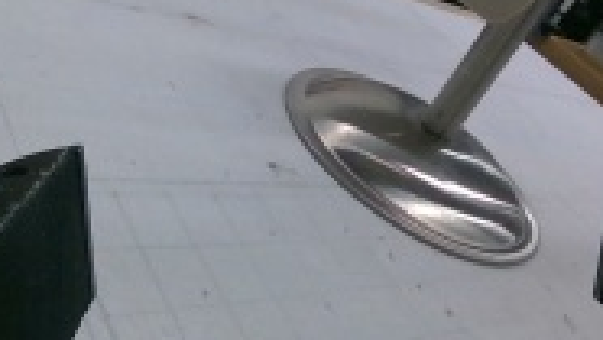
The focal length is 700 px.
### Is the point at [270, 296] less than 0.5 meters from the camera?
yes

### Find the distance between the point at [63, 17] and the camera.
297 millimeters

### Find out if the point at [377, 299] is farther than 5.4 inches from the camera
yes

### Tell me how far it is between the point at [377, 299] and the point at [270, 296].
46 millimeters

